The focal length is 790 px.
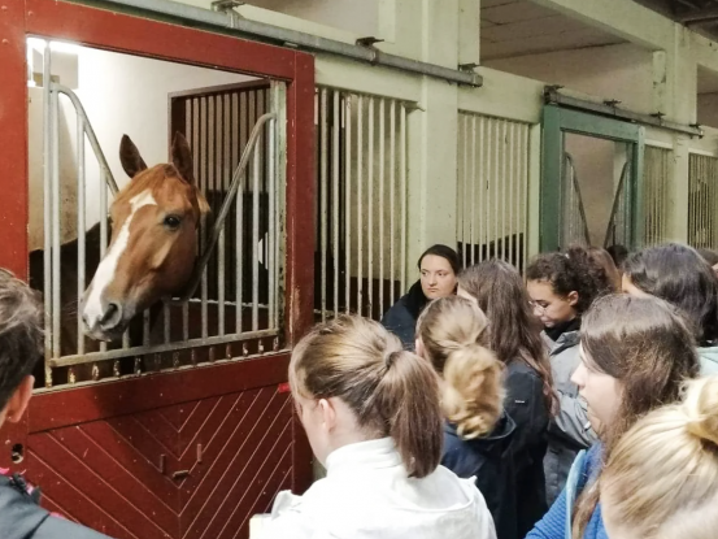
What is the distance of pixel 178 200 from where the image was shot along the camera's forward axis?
8.16 ft

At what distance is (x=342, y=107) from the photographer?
11.5 ft

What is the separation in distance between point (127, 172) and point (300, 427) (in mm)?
1092

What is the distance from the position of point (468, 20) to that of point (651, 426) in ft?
10.2

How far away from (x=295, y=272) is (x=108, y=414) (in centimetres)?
86

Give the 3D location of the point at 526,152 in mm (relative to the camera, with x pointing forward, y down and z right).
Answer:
(4241, -625, 897)

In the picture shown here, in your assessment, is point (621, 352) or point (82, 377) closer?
point (621, 352)

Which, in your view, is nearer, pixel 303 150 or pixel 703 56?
pixel 303 150

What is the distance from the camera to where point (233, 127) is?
3101 millimetres

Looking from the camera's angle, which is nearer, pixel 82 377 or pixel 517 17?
pixel 82 377

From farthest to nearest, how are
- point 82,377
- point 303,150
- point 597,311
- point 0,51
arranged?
point 303,150 → point 82,377 → point 0,51 → point 597,311

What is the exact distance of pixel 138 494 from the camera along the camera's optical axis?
92.8 inches

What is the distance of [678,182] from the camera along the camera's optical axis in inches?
219

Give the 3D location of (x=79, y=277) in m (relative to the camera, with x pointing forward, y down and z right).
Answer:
(2.28, 0.02, -0.81)

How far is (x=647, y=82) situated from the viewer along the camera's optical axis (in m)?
5.45

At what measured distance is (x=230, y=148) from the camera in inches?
126

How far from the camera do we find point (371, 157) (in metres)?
3.22

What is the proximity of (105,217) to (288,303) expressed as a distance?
0.75 metres

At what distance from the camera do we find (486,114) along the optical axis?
3.90 m

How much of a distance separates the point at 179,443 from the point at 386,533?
148 cm

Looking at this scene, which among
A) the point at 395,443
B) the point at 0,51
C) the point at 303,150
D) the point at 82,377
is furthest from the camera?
the point at 303,150

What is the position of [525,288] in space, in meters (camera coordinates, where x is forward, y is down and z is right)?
(2.41, 0.06, 0.51)

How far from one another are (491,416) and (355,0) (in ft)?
7.99
